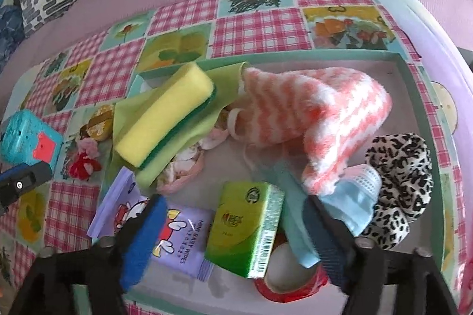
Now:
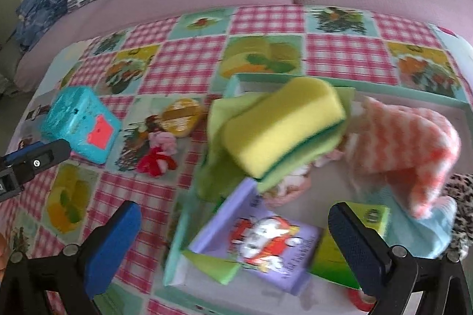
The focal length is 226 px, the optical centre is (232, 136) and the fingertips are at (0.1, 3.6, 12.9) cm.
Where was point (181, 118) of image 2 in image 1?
[100, 123]
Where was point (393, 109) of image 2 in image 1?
[275, 74]
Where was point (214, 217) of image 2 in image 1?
[101, 205]
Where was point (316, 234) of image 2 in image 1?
[206, 217]
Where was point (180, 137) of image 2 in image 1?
[101, 141]
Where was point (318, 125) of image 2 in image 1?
[185, 107]
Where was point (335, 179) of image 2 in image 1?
[230, 159]
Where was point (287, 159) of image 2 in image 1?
[164, 145]
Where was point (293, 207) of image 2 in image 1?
[193, 193]
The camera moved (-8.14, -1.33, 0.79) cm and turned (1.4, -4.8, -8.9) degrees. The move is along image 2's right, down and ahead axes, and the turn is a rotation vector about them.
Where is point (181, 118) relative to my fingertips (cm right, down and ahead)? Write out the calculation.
Same point in image 1: (100, 123)
Lens distortion: too large to triangulate
Depth by eye ≈ 25.0 cm
Right of the camera ≈ -5.8 cm
Down from the camera ≈ -2.0 cm
Offset = (right, down, depth) - fingertips = (-5.8, -2.0, 25.0) - (0.1, 3.6, 12.9) = (-5.9, -5.6, 12.1) cm
Would closing now pinch that exact spot? no
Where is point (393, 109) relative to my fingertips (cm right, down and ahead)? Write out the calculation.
Same point in image 1: (275, 74)
Lens distortion: too large to triangulate
Depth by eye ≈ 14.2 cm
Right of the camera ≈ 12.5 cm
Down from the camera ≈ -2.2 cm
Offset = (right, down, depth) - fingertips = (12.5, -2.2, 14.2) - (0.1, 3.6, 12.9) = (12.4, -5.8, 1.3) cm
Would closing now pinch that exact spot? no
